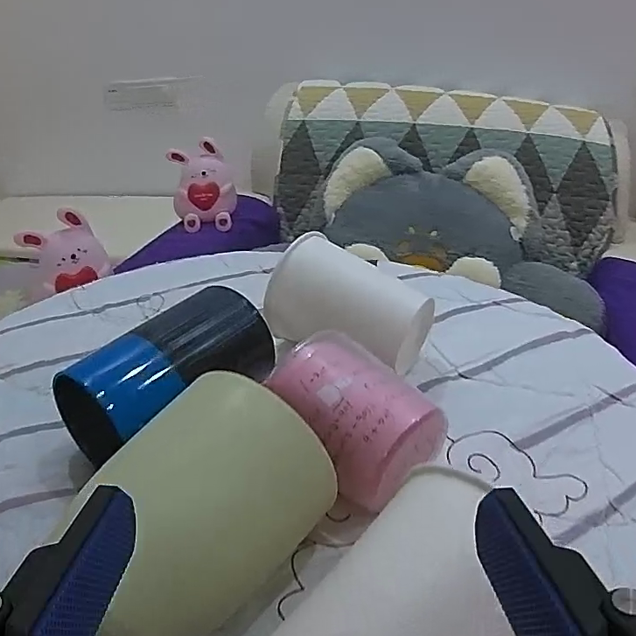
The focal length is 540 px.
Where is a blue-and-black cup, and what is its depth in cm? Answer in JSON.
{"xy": [164, 369], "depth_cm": 24.2}
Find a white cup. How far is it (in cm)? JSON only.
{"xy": [392, 623], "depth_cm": 13.3}
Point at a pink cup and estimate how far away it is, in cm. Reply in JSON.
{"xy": [357, 422], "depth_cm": 21.2}
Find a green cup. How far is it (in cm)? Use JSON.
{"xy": [208, 509], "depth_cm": 16.6}
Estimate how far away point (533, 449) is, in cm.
26.0
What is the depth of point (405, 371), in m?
0.312
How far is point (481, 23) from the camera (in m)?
0.898
